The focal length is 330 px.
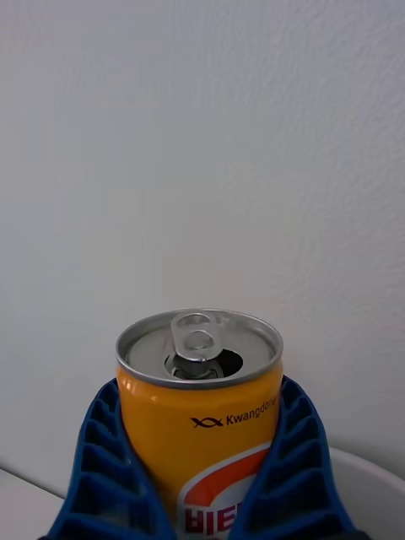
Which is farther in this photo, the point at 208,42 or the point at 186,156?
the point at 186,156

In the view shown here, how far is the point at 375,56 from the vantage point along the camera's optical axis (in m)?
0.139

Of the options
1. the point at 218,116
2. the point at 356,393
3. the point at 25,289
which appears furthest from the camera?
the point at 25,289

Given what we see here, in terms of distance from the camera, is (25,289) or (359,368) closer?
(359,368)

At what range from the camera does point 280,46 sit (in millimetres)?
153

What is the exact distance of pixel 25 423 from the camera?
43.5 centimetres

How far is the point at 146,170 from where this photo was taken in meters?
0.204

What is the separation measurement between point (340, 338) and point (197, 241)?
0.103m

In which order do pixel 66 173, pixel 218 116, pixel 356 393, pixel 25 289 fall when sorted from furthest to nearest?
pixel 25 289 → pixel 66 173 → pixel 356 393 → pixel 218 116

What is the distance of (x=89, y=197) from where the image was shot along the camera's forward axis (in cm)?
23.7

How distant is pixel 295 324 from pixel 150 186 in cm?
12.3

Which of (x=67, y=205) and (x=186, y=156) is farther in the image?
(x=67, y=205)

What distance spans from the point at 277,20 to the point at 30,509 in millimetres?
633

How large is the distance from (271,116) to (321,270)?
0.084m

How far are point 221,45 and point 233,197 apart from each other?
0.248 ft

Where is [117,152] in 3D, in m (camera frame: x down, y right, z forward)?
(-0.075, -0.053, 0.209)

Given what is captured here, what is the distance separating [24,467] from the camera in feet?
1.639

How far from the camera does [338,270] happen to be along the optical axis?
177 mm

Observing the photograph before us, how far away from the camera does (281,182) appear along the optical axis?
17.3 cm

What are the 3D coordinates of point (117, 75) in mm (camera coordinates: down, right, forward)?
(-113, -48, 189)

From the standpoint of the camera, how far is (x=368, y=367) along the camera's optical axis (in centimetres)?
19.0

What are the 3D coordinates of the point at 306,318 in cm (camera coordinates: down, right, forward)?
(2.8, 6.2, 19.5)

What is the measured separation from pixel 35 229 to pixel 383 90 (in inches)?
10.24
